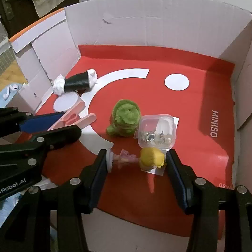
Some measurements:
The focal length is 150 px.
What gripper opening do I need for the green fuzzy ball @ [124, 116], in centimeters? 2.6 cm
